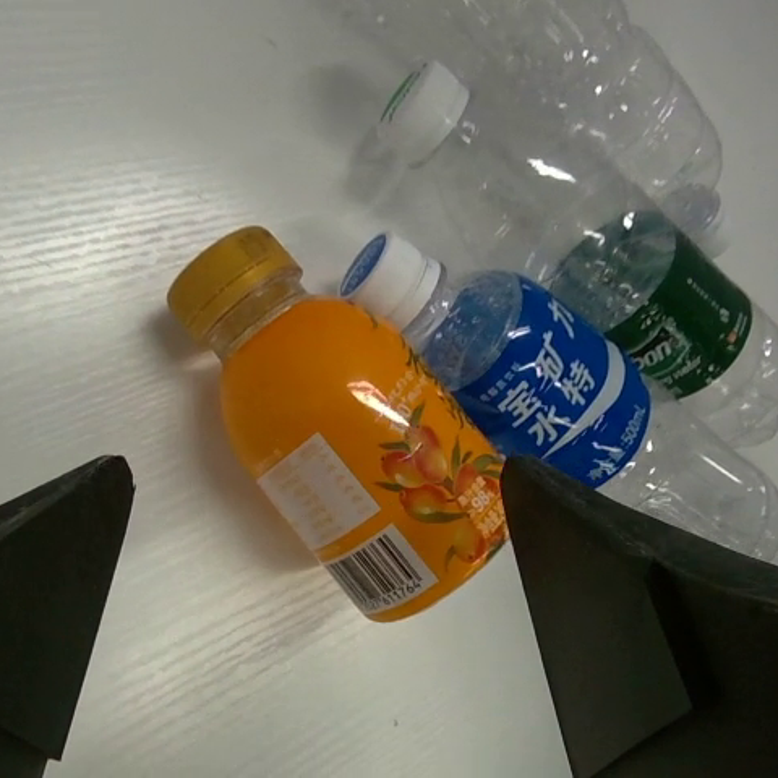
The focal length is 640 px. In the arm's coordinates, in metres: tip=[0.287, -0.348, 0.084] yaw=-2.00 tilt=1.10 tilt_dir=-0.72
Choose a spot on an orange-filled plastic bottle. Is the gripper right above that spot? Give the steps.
Orange-filled plastic bottle: pixel (357, 444)
Where the gripper would land: (266, 470)
Offset right in the image ≈ 0.017 m
Offset up in the image ≈ 0.006 m
Image right, in the arm's axes = (cos(yaw), sin(yaw)) = (cos(-2.00), sin(-2.00)) = (-0.416, -0.909)
Image up, in the arm's axes = (-sin(yaw), cos(yaw)) = (0.909, -0.416)
Move = offset right × image right + offset up × image up = 0.017 × (-0.416, -0.909) + 0.006 × (0.909, -0.416) = (-0.002, -0.018) m
Goal = tip + move = (0.287, -0.348) + (-0.002, -0.018) = (0.285, -0.366) m
Distance to move = √((-0.002)² + (-0.018)²) = 0.018 m
Lined up (within 0.02 m)? 0.018 < 0.02, so yes
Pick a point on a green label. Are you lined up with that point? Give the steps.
Green label: pixel (684, 339)
Where the gripper would land: (266, 470)
Offset right in the image ≈ 0.170 m
Offset up in the image ≈ 0.050 m
Image right, in the arm's axes = (cos(yaw), sin(yaw)) = (cos(-2.00), sin(-2.00)) = (-0.416, -0.909)
Image up, in the arm's axes = (-sin(yaw), cos(yaw)) = (0.909, -0.416)
Move = offset right × image right + offset up × image up = 0.170 × (-0.416, -0.909) + 0.050 × (0.909, -0.416) = (-0.025, -0.175) m
Goal = tip + move = (0.287, -0.348) + (-0.025, -0.175) = (0.262, -0.523) m
Distance to move = √((-0.025)² + (-0.175)²) = 0.177 m
Lined up (within 0.02 m)? 0.177 ≥ 0.02, so no
